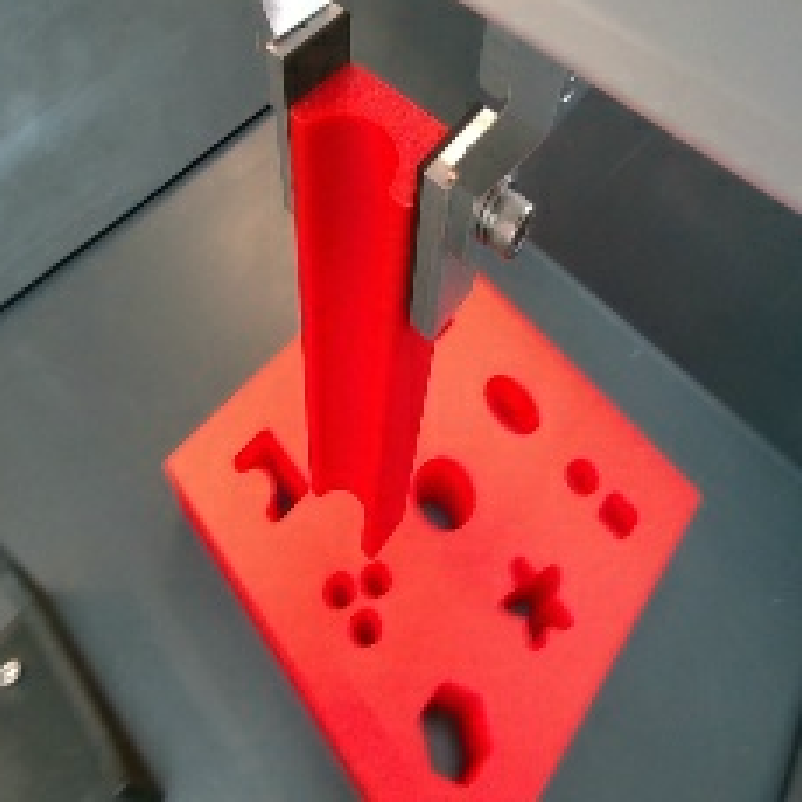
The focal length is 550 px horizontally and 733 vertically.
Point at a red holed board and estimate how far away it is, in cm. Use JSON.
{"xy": [537, 527], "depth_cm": 31.2}
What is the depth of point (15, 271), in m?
0.41
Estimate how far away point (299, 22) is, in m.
0.12
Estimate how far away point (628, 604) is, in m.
0.30
